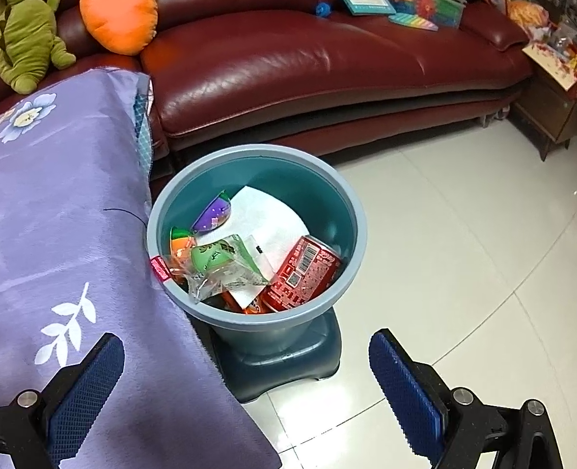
Which one is more in the foreground, the point at (88, 310) or the point at (476, 227)? Reply in plain English.
Closer: the point at (88, 310)
Looking at this photo, what's the depth of the point at (261, 302)? Round it. Reply in plain English.
About 34 centimetres from the camera.
How much distance separates the camera from the point at (445, 361)? Round it. Reply in plain English.
The camera is 63 centimetres from the point at (445, 361).
Of the point at (267, 159) and the point at (298, 398), which lies nearer to the camera? Reply in plain English.
It's the point at (267, 159).
Is the gap between the camera and the point at (248, 446) smaller than 40 centimetres? Write 1 for yes and 0 for no.
1
